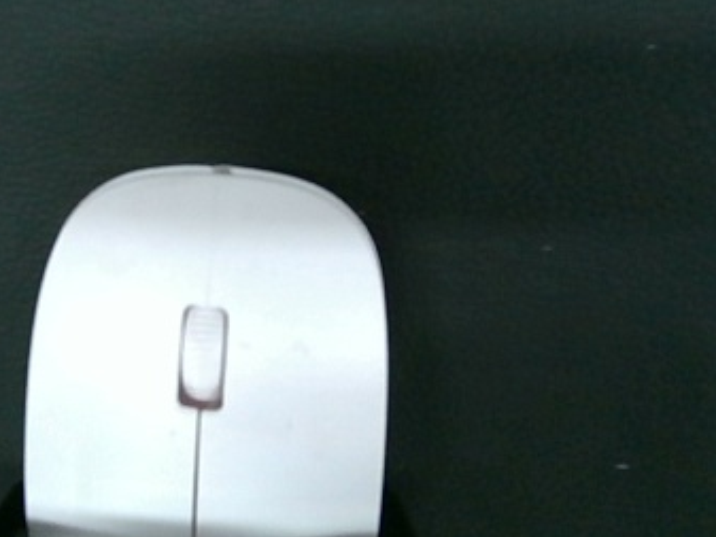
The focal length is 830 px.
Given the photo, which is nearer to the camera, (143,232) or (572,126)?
(143,232)

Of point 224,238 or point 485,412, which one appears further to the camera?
point 485,412

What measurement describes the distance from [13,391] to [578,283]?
104mm

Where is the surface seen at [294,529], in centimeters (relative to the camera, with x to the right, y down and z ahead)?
(-1.0, 4.0, 12.6)

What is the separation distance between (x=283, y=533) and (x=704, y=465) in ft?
0.265

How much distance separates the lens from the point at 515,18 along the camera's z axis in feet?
0.448

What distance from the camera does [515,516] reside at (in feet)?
0.522

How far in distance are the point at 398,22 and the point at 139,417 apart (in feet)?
0.248

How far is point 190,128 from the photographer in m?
0.138

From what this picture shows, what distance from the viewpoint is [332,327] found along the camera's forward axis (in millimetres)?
122

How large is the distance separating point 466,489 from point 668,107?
7.6 cm

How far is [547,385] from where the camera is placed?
0.153m

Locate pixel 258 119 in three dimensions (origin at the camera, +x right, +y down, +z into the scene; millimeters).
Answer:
(-17, -25, 138)

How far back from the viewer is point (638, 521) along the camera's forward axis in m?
0.160

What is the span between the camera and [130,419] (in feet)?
0.400

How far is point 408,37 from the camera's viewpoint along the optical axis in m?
0.136

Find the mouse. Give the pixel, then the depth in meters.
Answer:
[202, 425], 0.122 meters
